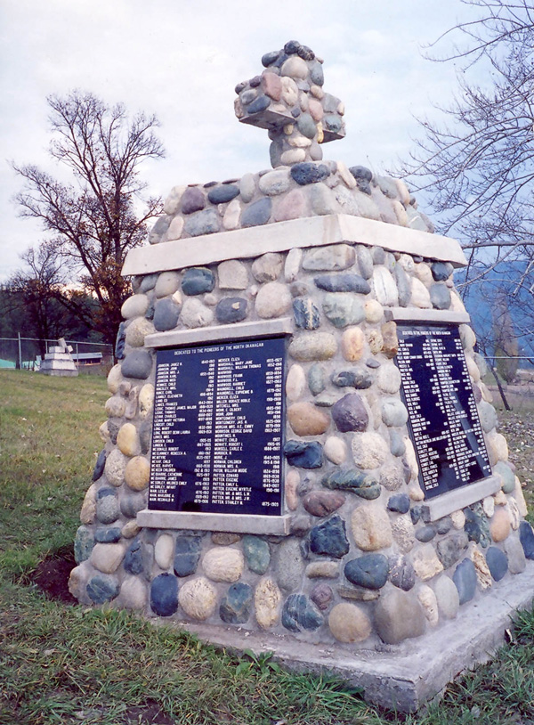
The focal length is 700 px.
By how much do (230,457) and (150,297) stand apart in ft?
4.60

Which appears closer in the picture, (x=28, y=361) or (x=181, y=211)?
(x=181, y=211)

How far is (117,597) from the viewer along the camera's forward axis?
4.75 metres

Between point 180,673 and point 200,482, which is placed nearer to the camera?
point 180,673

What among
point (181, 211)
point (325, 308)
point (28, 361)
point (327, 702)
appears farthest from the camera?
point (28, 361)

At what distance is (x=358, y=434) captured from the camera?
13.5 ft

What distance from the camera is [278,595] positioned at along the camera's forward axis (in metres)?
4.14

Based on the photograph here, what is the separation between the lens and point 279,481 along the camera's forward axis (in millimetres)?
4250

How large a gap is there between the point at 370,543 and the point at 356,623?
44 cm

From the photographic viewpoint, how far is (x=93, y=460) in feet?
29.4

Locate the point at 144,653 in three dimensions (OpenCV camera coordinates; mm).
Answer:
(-678, 1610, 3891)

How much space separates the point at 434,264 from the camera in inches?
206

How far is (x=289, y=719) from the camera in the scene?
11.2 feet

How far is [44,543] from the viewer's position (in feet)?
18.9

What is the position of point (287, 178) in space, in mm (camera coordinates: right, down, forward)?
(132, -1209, 4621)

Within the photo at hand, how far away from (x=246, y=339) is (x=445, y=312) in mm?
1526

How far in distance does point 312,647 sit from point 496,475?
211 centimetres

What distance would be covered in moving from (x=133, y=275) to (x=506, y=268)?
22.7 ft

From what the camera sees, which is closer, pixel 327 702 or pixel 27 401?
pixel 327 702

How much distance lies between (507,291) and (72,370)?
1637 cm

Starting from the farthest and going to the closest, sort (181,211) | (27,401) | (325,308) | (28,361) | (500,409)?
(28,361) > (500,409) > (27,401) > (181,211) > (325,308)

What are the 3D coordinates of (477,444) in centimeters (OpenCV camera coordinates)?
(154, 60, 514)

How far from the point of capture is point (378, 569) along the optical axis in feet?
12.8
